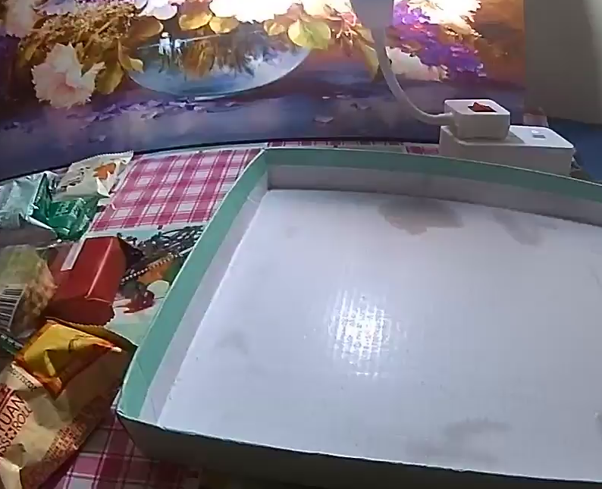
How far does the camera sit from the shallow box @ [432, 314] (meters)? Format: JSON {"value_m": 0.234}
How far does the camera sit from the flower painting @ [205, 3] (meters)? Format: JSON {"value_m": 0.395}
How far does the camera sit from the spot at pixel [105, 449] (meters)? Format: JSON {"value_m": 0.181}
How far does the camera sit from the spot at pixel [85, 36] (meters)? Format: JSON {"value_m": 0.410}
